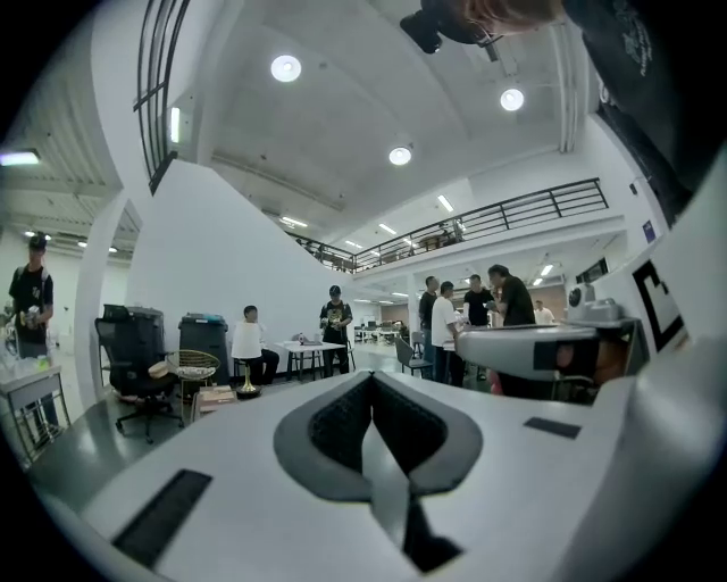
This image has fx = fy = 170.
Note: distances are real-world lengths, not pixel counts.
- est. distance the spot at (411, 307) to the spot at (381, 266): 1.62 m
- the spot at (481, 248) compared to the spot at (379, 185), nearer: the spot at (481, 248)
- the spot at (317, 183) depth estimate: 5.72 m
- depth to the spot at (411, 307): 4.61 m
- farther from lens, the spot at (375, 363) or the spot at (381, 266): the spot at (381, 266)
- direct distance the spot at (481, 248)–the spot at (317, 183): 5.87 m
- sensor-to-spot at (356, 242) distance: 9.20 m
